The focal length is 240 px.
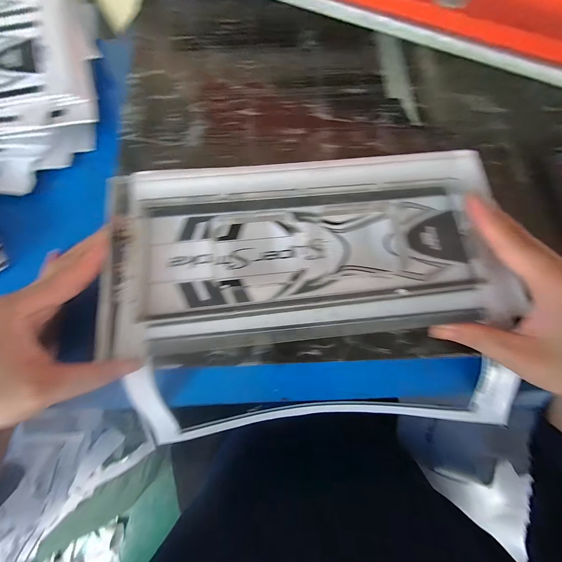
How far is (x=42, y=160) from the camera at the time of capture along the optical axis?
0.249m

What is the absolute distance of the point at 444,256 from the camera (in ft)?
0.685

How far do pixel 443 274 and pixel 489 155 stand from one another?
0.155 meters

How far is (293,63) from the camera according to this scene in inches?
10.82

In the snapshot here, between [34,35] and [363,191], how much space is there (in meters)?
0.390

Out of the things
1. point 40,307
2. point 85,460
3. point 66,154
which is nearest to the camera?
point 40,307

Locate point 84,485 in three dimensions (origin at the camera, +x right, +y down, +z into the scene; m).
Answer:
(-0.446, 0.463, 0.548)

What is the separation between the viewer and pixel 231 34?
28.2cm

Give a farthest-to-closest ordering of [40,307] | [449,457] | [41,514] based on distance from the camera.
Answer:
[41,514], [449,457], [40,307]

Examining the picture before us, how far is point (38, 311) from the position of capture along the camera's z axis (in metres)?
0.165

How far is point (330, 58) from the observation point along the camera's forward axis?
279 mm

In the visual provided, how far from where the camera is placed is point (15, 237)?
0.237m

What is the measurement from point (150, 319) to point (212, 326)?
47 mm

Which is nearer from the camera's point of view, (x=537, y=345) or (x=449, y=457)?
(x=537, y=345)

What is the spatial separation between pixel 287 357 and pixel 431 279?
0.139 m

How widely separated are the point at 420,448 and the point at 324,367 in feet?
0.906

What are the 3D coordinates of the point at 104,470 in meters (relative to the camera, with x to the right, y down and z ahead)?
(-0.415, 0.443, 0.567)

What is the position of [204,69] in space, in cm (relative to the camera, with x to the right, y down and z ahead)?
(-8.4, -23.3, 26.7)

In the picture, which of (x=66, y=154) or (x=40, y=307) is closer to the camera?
(x=40, y=307)

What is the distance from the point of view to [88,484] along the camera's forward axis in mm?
554

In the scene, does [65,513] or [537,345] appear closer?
[537,345]

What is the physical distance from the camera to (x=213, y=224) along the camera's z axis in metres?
0.212

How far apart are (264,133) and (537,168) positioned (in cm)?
27.5
